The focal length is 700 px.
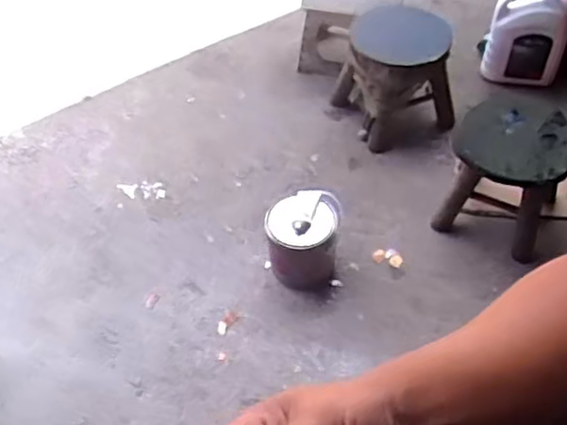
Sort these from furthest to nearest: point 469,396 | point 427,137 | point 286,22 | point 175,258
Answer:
point 286,22 > point 427,137 > point 175,258 > point 469,396

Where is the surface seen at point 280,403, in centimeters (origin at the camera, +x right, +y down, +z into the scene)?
(-0.1, 9.9, 35.9)

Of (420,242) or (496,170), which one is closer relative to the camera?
(496,170)

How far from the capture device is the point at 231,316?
159.0 centimetres

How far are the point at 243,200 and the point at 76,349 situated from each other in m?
0.562

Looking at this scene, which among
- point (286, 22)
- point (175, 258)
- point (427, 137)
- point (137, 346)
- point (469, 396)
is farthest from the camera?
point (286, 22)

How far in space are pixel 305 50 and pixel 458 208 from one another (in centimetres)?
76.1

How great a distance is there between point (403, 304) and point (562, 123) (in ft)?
1.810

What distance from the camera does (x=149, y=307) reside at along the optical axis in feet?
5.299

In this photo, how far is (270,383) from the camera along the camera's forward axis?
1.509m

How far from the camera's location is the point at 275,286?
1.637 meters

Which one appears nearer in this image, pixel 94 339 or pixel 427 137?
pixel 94 339

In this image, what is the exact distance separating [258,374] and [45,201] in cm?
79.0

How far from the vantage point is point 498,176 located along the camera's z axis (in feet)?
5.063

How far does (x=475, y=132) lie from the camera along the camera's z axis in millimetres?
1590

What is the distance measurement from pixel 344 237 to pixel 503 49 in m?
0.790

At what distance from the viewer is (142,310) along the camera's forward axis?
5.296ft

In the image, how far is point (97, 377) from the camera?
1.509 meters

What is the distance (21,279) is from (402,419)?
1.487m

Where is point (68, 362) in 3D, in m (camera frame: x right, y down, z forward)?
(-0.474, 0.331, 1.536)

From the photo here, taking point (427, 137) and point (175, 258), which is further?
point (427, 137)

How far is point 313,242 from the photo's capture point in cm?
153.0

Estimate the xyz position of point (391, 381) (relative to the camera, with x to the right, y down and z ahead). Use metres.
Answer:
(0.061, 0.094, 0.389)
